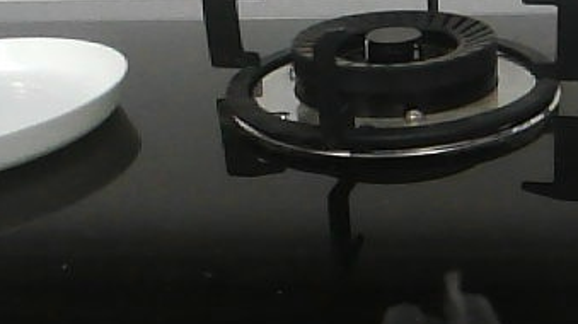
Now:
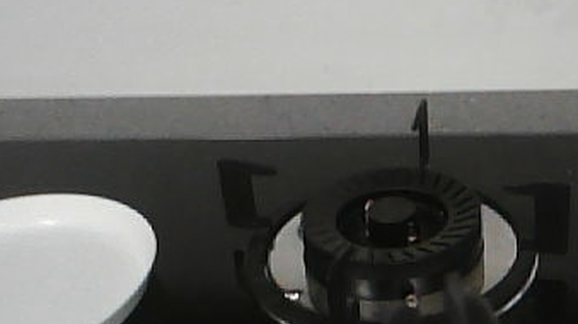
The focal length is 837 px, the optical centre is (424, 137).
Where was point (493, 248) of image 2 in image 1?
[508, 83]
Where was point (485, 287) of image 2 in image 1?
[499, 105]
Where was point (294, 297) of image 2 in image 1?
[281, 116]
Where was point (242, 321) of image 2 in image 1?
[220, 140]
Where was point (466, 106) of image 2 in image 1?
[480, 1]
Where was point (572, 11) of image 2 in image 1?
out of view
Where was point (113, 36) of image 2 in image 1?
out of view
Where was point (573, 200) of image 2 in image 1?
out of view
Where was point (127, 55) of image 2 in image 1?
out of view
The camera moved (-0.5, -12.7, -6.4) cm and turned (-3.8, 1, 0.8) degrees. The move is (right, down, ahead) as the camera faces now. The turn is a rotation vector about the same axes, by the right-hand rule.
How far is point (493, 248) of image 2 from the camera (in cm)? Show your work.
In image 1: (508, 83)
Lens distortion: small
With the camera's turn undone = (508, 83) rotated by (3.8, -1, -0.8) degrees = (493, 26)
Shift in y = 26 − 248 = -222 px
Pixels from centre = 26 − 137 = -111 px
Depth = (focal length × move down − pixels from centre × move ahead) ÷ shift = (837 × (-12.7) − (-111) × (-6.4)) ÷ (-222) = (-10629.9 − 710.4) ÷ (-222) = -11340.3 ÷ (-222) = 51.1 cm
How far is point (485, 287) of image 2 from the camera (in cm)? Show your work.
In image 1: (499, 105)
Lens distortion: small
With the camera's turn undone = (499, 105) rotated by (3.8, -1, -0.8) degrees = (484, 48)
Shift in y = 48 − 287 = -239 px
Pixels from centre = 48 − 137 = -89 px
Depth = (focal length × move down − pixels from centre × move ahead) ÷ shift = (837 × (-12.7) − (-89) × (-6.4)) ÷ (-239) = (-10629.9 − 569.6) ÷ (-239) = -11199.5 ÷ (-239) = 46.9 cm
